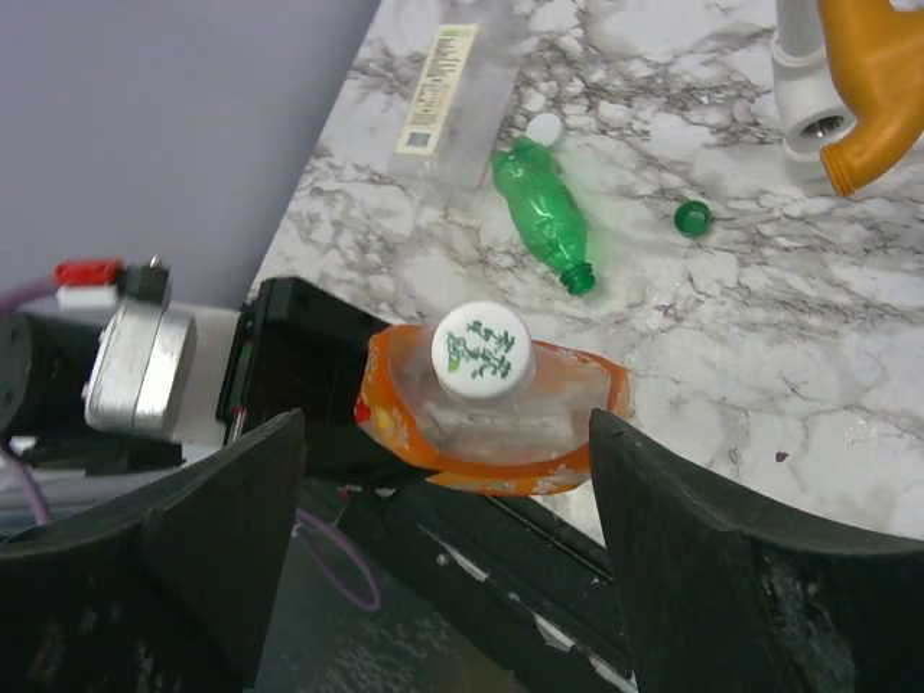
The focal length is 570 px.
Which image half, right or left, should the arm drop a lid in so it shares a side with the green cap at pixel column 690, row 217?
right
If I want to set a napkin beside the green cap at pixel column 690, row 217 on the side facing the white cap at pixel column 482, row 357, which side of the green cap at pixel column 690, row 217 is that in the image, left or right?
left
Suppose you skip the green bottle at pixel column 550, row 223 except when it is nearer the camera than the white cap at pixel column 482, row 357. Do you skip the green bottle at pixel column 550, row 223?
yes
If the two were slid sideways, each keeping its distance from the camera, until they overlapped in the picture, which of the green bottle at pixel column 550, row 223 or the wide orange bottle at pixel column 477, row 403 would be partly hidden?
the green bottle
If a portrait-mode effect kept the foreground crisp and blurred the background, which of the green cap at pixel column 690, row 217 or the white cap at pixel column 482, row 357 would end up blurrier?
the green cap
